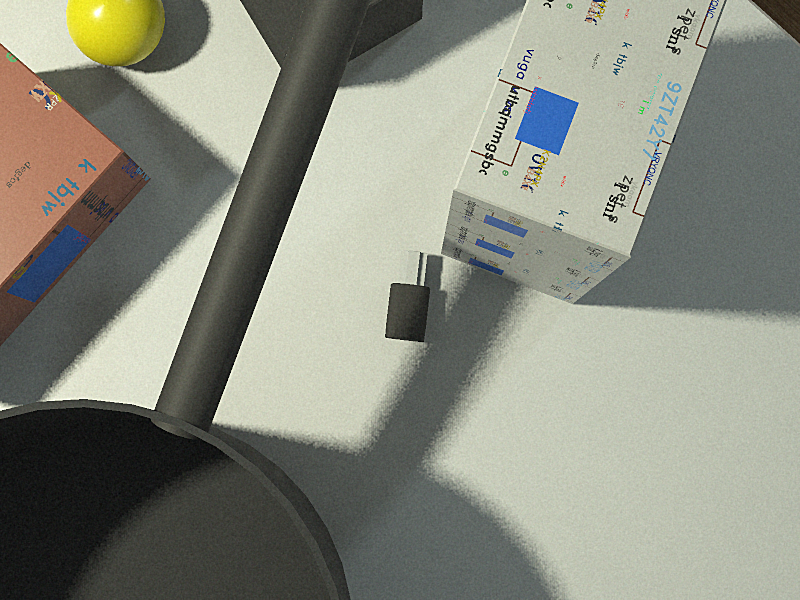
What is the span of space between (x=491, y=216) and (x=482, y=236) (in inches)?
2.02

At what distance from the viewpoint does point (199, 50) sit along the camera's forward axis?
65.8 cm

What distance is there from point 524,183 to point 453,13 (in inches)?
7.96

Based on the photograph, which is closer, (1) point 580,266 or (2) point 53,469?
(1) point 580,266

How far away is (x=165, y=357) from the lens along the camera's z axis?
645 millimetres

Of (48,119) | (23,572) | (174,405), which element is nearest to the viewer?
(174,405)

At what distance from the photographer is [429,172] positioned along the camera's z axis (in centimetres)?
65.2

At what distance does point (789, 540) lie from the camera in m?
0.636

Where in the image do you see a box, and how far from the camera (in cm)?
(576, 139), 48.1 cm

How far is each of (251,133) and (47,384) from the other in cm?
14.5

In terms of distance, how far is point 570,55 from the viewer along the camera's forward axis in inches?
19.05

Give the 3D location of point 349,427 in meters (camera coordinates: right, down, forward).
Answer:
(-0.022, 0.057, 0.642)

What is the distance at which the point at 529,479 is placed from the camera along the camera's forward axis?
0.639 m

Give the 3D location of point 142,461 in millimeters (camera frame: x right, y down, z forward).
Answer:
(-113, 71, 636)

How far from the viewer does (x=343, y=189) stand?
25.66 inches

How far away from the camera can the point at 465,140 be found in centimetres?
65.4

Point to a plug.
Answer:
(408, 299)

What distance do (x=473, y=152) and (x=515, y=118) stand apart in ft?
0.060

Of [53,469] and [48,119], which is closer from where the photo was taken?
[48,119]
